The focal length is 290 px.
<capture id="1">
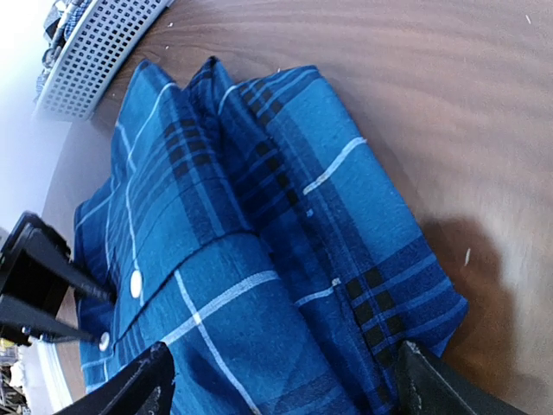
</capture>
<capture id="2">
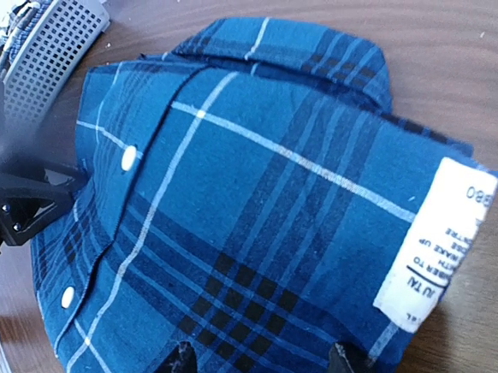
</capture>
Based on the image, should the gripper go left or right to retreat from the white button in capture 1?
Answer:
Right
